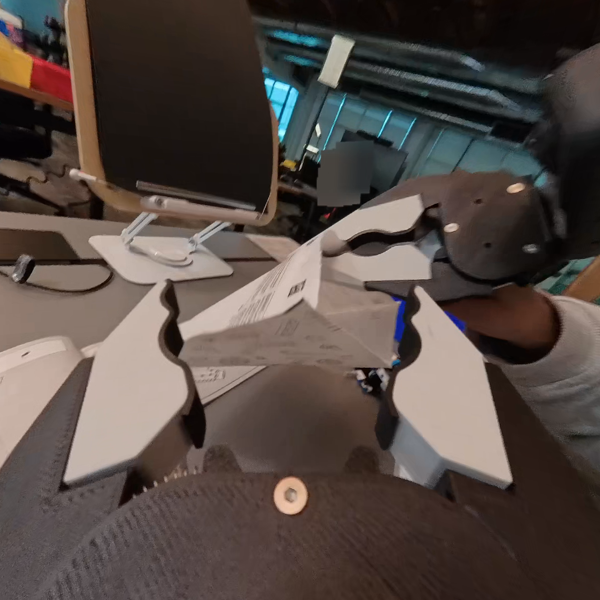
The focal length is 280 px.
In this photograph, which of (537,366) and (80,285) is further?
(80,285)

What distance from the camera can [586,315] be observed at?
0.232 metres

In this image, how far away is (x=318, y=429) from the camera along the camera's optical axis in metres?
0.340

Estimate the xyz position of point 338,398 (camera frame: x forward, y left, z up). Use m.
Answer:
(0.403, -0.055, -0.143)

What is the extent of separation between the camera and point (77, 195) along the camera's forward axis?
7.535 feet

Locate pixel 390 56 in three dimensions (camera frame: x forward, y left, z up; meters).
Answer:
(4.565, -1.436, 3.865)

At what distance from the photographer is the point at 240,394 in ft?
1.104

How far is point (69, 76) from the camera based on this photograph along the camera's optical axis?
3.927 feet

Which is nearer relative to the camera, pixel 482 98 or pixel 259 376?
pixel 259 376

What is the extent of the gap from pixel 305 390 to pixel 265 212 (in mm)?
353

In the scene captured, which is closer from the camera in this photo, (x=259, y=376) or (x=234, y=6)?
(x=259, y=376)

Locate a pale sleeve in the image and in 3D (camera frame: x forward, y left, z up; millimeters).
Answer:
(583, 364), at (222, -222, -51)

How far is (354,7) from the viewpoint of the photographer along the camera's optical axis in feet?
14.400

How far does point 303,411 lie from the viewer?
13.97 inches

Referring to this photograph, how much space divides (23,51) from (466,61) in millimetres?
4842

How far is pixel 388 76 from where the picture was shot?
16.737ft

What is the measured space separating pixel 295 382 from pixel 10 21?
2014 millimetres

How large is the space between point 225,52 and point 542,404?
0.631 metres
